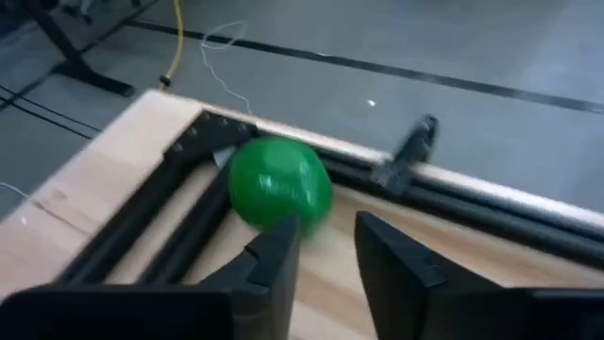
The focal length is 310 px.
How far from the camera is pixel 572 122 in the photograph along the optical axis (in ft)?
4.464

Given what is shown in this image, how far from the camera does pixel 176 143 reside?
265 millimetres

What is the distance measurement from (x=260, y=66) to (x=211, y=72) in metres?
0.302

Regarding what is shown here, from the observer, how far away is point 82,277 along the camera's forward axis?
21.4 centimetres

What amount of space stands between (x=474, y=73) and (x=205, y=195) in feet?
5.879

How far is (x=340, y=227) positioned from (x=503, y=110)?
1.555m

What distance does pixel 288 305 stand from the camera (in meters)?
0.080

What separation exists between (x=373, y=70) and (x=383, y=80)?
0.112 m

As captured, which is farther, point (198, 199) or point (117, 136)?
point (117, 136)

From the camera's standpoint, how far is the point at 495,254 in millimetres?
205

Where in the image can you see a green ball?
[279,182]

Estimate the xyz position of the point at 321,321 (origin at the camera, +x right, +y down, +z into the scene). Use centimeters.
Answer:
(1.1, 9.6, 19.5)

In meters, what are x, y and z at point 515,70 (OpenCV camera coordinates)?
(1.130, -0.544, 1.613)

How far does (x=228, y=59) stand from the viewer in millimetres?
1950

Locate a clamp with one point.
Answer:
[407, 150]

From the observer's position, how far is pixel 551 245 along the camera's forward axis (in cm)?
19.5

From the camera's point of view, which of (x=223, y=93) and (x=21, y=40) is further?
(x=21, y=40)

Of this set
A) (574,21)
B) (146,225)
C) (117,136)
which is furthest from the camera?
(574,21)

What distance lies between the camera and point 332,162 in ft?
0.823
